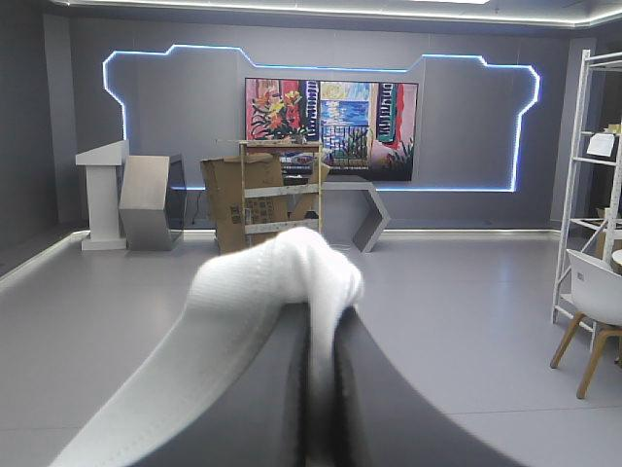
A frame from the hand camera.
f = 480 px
How far away from the viewer does point 518,98 sit? Tell me briefly.
Answer: About 5.43 m from the camera.
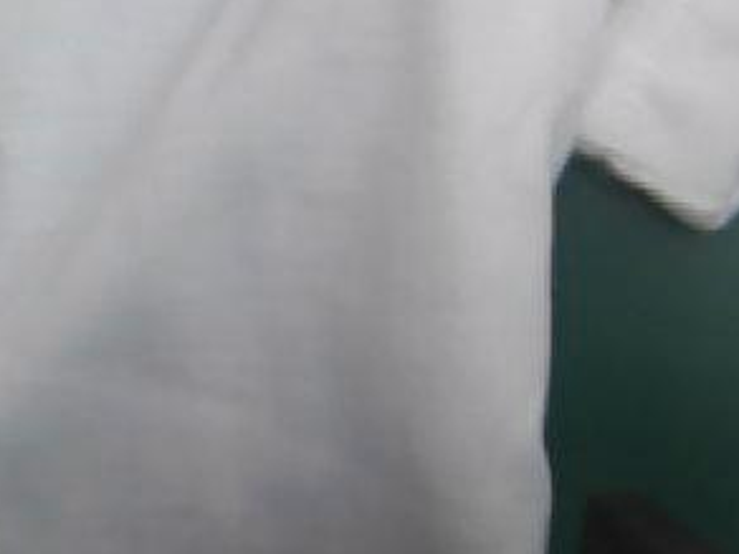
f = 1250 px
How far away from the viewer does point 682,287 sit? Tell me briefly.
Answer: About 0.16 m from the camera.
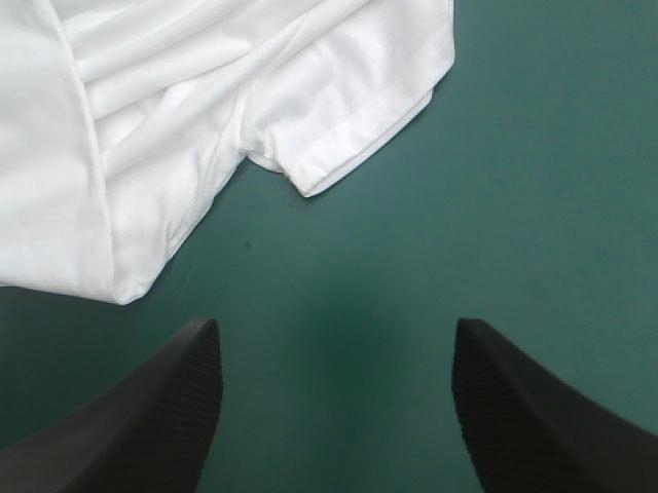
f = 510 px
How far away from the viewer does point 606,423 sit? Tell me briefly.
Answer: About 0.08 m from the camera.
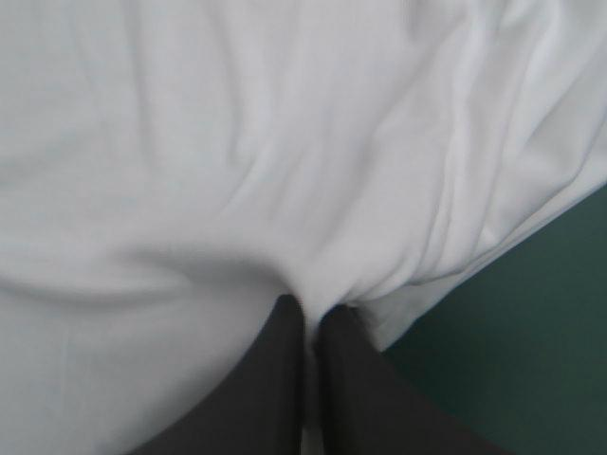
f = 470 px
How far away from the viewer does point 197,412 sit? Tell me briefly.
Answer: About 0.07 m from the camera.
